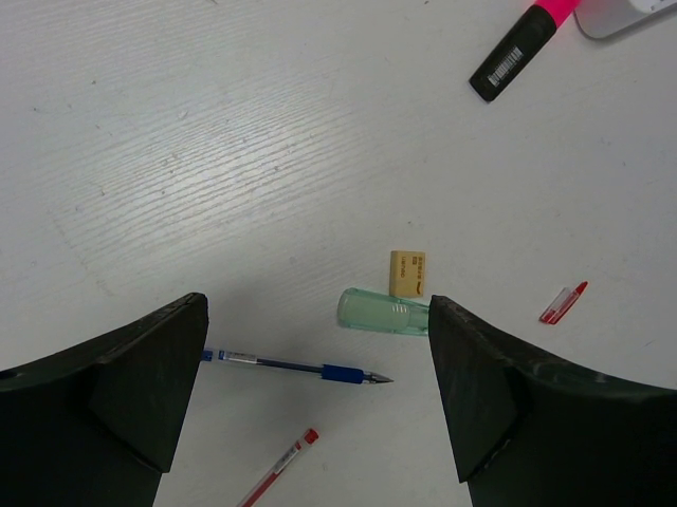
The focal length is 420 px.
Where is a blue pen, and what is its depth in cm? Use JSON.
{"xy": [340, 374], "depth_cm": 29.2}
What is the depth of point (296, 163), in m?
0.282
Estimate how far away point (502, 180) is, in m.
0.319
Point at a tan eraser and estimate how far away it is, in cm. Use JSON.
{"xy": [407, 264], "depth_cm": 29.3}
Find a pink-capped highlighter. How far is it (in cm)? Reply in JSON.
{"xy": [542, 20], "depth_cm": 30.0}
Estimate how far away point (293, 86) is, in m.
0.278
